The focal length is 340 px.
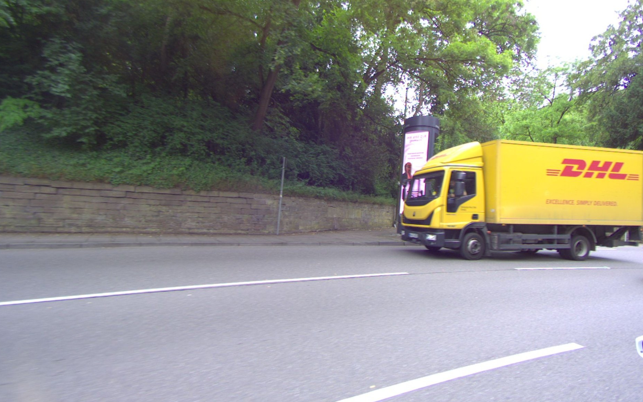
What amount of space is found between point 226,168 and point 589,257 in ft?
40.9

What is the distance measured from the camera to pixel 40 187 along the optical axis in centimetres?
1005

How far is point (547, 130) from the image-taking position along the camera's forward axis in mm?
39744

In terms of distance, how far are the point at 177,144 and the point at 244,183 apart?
110 inches

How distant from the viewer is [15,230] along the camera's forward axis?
971 centimetres

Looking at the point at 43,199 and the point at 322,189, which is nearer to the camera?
the point at 43,199

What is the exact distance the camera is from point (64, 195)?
34.0 feet

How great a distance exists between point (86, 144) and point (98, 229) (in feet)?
9.62

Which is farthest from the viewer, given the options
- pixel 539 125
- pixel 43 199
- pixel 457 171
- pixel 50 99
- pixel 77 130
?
pixel 539 125

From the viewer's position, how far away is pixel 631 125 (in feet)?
92.3

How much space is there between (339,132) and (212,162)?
7542mm

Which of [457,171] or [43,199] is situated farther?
[43,199]

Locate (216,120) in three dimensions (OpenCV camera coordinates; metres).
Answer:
(-4.22, -3.08, 13.65)

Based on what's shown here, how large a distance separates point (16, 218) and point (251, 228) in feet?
22.4

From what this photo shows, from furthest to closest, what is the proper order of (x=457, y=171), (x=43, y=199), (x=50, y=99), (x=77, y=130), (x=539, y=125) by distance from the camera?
(x=539, y=125) → (x=50, y=99) → (x=77, y=130) → (x=43, y=199) → (x=457, y=171)

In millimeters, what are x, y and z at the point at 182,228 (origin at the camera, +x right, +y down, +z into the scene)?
(-4845, 911, 11830)

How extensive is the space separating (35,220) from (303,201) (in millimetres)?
8969

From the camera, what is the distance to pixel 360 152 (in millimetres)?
18518

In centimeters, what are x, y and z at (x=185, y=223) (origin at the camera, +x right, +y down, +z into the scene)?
(-477, 76, 1190)

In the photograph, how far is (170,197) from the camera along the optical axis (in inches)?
465

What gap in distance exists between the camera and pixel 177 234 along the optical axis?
34.6 ft

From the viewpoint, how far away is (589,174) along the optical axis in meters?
10.1
